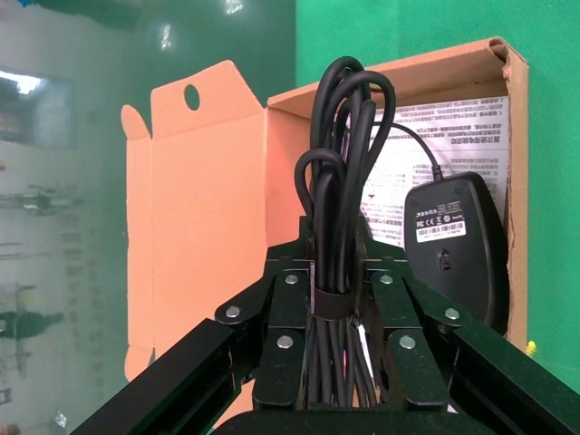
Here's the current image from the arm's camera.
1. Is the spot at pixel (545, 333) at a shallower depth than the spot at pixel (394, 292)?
No
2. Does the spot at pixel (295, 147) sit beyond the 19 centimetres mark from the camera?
Yes
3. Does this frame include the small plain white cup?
No
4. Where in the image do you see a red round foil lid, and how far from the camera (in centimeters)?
Red round foil lid not found
